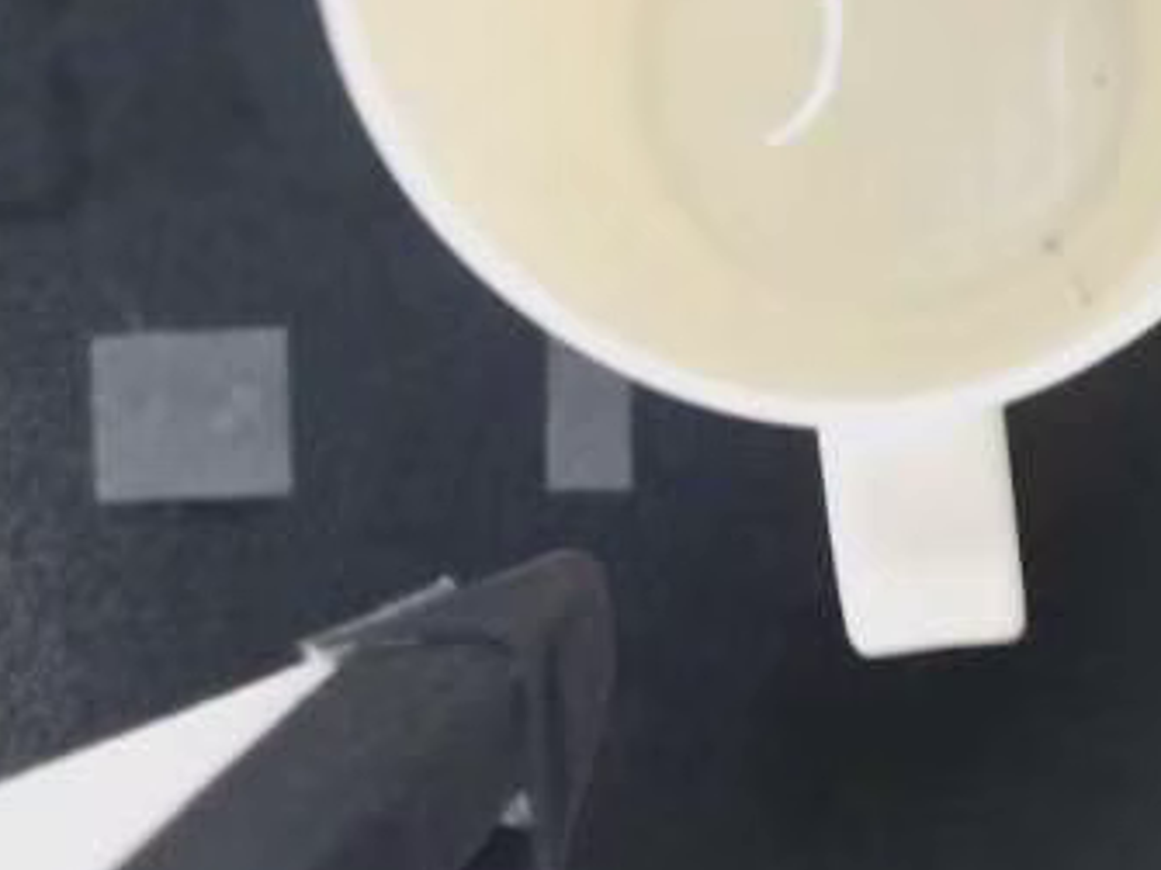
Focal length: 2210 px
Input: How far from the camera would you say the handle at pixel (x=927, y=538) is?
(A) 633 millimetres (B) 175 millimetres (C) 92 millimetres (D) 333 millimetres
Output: (B) 175 millimetres
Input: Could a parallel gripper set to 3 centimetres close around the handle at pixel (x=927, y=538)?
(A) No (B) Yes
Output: (B) Yes
